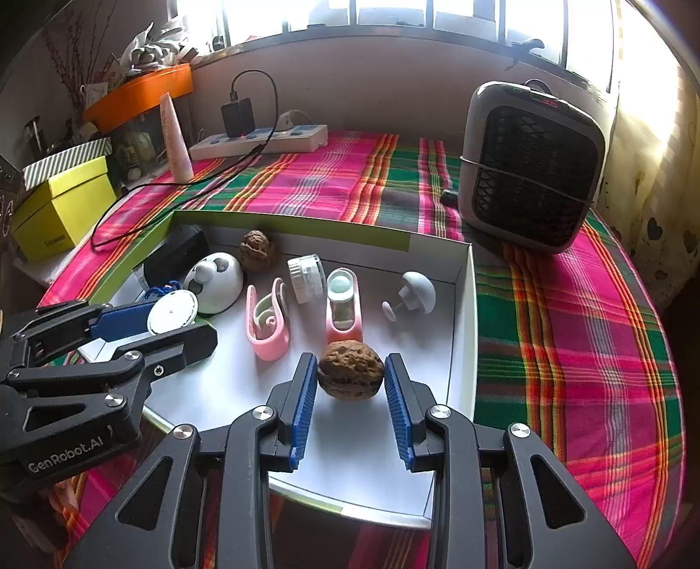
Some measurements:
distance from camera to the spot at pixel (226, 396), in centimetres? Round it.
13 centimetres

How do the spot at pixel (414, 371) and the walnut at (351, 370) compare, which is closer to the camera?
the walnut at (351, 370)

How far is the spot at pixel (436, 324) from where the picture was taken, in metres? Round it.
0.15 metres

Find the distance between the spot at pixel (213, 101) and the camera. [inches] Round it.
17 inches

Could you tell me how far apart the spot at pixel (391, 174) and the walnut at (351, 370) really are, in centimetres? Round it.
25 centimetres

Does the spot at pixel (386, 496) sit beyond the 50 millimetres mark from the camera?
yes

